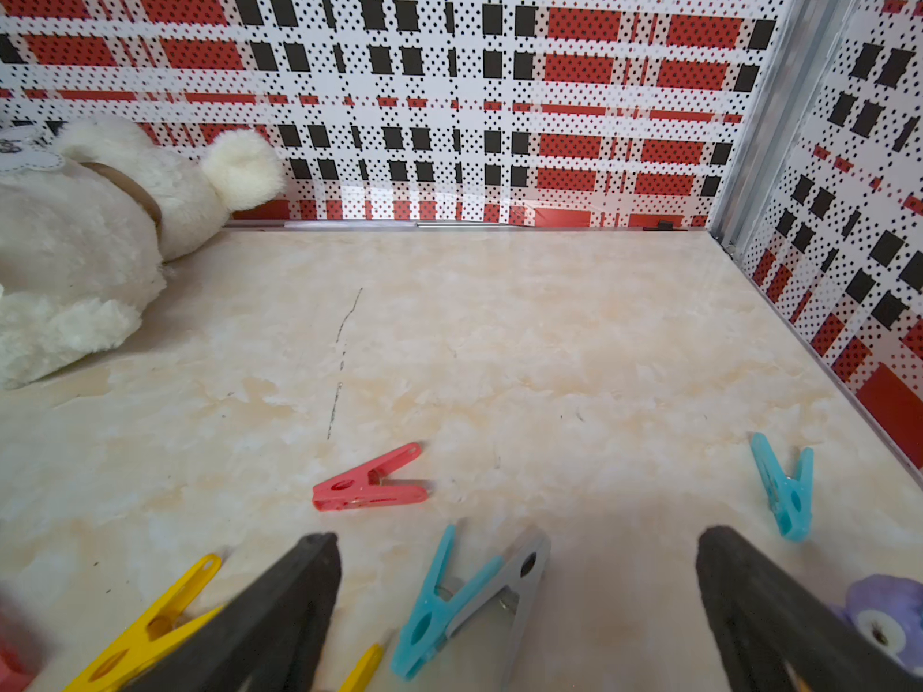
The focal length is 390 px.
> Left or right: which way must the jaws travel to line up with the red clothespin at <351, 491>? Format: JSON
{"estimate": "left"}
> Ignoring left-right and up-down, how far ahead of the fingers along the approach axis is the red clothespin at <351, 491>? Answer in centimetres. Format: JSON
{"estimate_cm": 8.8}
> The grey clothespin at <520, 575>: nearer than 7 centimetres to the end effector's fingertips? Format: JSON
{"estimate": false}
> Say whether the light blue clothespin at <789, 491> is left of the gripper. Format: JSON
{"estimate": false}
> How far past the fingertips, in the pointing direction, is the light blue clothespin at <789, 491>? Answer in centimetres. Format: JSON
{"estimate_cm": 9.8}
